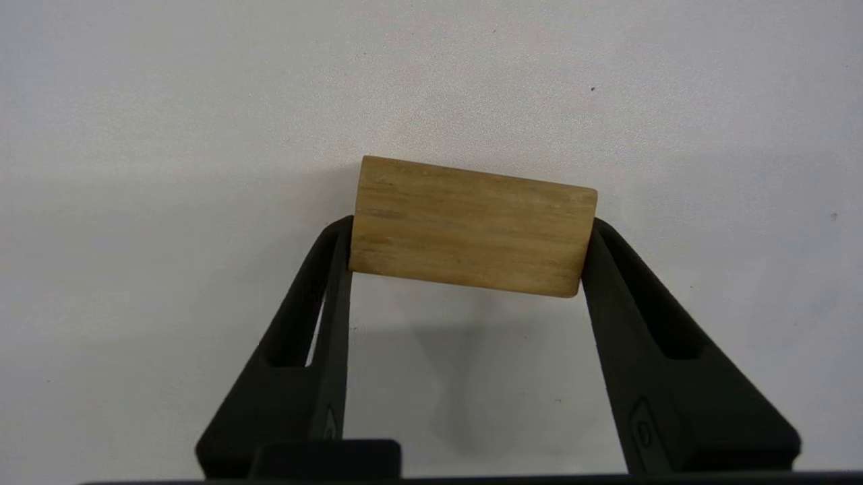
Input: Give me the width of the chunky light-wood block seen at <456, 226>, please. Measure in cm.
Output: 3.0 cm
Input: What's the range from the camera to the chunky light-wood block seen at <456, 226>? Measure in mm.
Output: 113 mm
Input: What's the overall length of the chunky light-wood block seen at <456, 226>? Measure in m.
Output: 0.062 m
